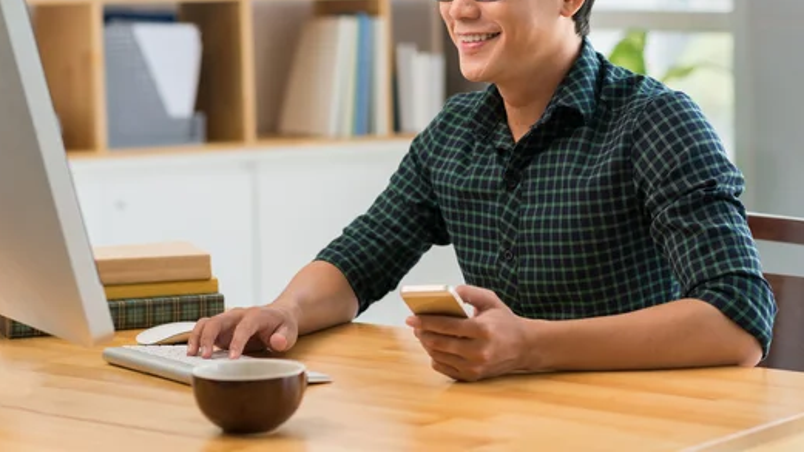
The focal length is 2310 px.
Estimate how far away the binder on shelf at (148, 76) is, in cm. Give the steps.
Edges: (154, 22), (154, 145)
Real span ≈ 31.5 cm
Span in pixels = 145 - 22 = 123 px
Depth = focal length · real span / span in pixels = 2310 · 31.5 / 123 = 591.6 cm
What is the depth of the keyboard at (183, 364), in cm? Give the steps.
Edges: (120, 347), (315, 384)
Real span ≈ 23.8 cm
Span in pixels = √((315 - 120)² + (384 - 347)²) = 198 px
Depth = focal length · real span / span in pixels = 2310 · 23.8 / 198 = 277.7 cm
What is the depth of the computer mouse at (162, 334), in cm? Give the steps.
Edges: (135, 337), (192, 330)
Real span ≈ 7.3 cm
Span in pixels = √((192 - 135)² + (337 - 330)²) = 57 px
Depth = focal length · real span / span in pixels = 2310 · 7.3 / 57 = 295.8 cm
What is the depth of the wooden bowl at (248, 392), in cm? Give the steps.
Edges: (191, 385), (306, 385)
Real span ≈ 11.1 cm
Span in pixels = 306 - 191 = 115 px
Depth = focal length · real span / span in pixels = 2310 · 11.1 / 115 = 223.0 cm
